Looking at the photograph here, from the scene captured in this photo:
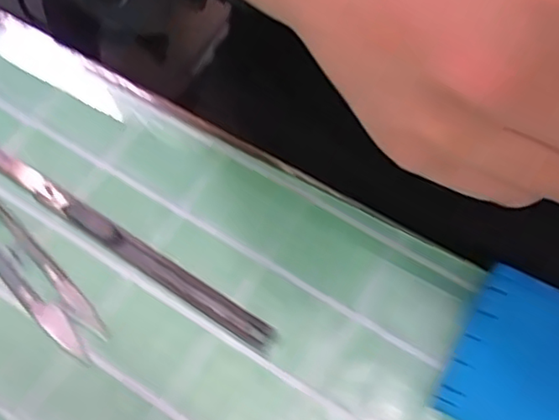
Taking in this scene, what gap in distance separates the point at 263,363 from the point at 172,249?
0.068 m

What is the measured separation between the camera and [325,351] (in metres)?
0.267

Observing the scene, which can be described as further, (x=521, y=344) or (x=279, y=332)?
(x=279, y=332)

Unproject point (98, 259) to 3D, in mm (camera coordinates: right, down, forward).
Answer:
(-83, 23, 284)

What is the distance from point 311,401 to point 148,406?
6.9 centimetres

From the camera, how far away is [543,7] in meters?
0.135

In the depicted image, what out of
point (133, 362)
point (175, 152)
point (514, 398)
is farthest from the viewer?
point (175, 152)

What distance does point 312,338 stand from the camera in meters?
0.270

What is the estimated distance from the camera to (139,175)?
304 millimetres

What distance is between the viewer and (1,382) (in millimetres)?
268

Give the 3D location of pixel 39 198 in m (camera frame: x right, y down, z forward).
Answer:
(-0.116, -0.005, 0.301)

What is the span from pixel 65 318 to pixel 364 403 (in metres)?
0.135

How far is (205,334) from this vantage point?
0.274 metres

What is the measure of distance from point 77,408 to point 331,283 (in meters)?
0.122

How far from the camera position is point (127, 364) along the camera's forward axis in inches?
10.52

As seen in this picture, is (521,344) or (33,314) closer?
(521,344)

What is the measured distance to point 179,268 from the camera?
287mm

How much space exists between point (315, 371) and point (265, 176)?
9.6 cm

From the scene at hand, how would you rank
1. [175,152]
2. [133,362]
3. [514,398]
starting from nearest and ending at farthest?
[514,398] → [133,362] → [175,152]

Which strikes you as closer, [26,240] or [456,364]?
[456,364]

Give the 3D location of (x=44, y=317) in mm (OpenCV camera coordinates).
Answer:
(-104, 48, 274)

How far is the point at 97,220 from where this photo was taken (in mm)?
294
